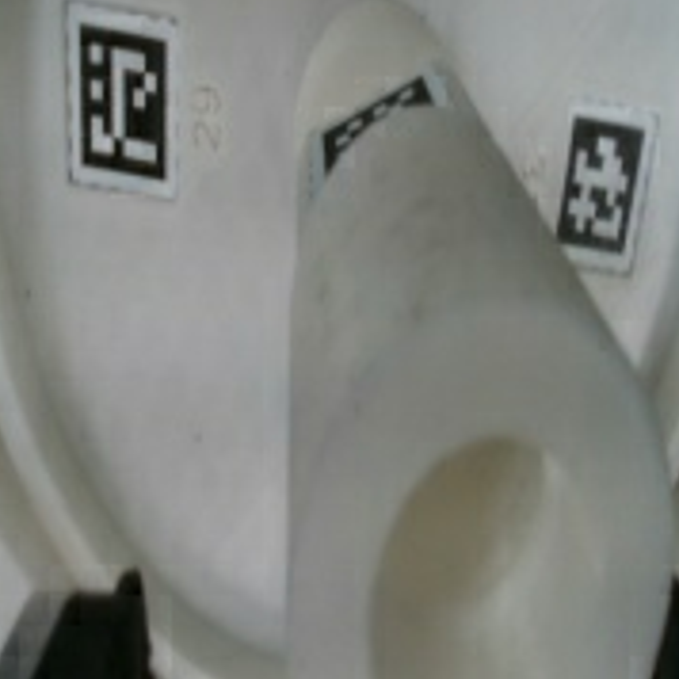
| the spot at pixel column 661, row 234 camera range | 164 millimeters. |
| less depth (the spot at pixel column 154, row 101 vs the spot at pixel column 402, row 192) | The spot at pixel column 402, row 192. |
| camera range to the spot at pixel column 265, row 593 | 183 millimeters. |
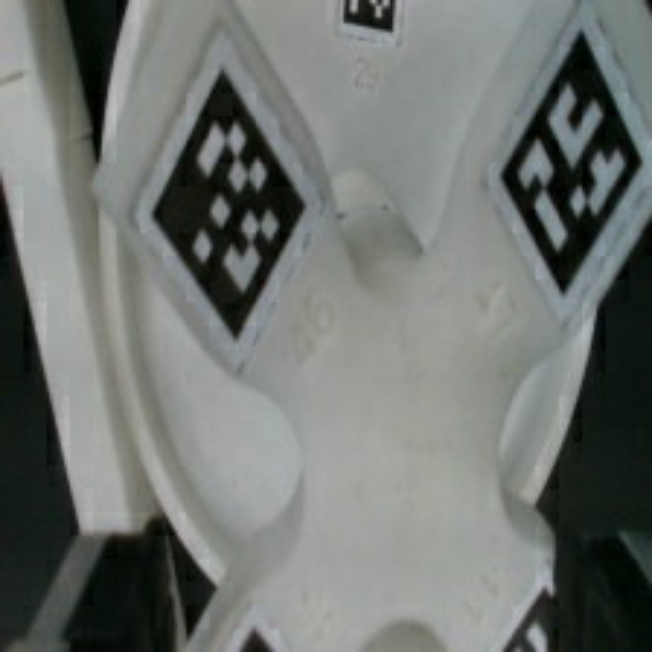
| the spot at pixel column 633, row 458 camera range | 222 millimeters. |
| less depth (the spot at pixel column 371, row 42 vs the spot at pixel column 493, row 161) | The spot at pixel column 493, row 161. |
| camera range to the spot at pixel column 513, row 542 | 98 millimeters. |
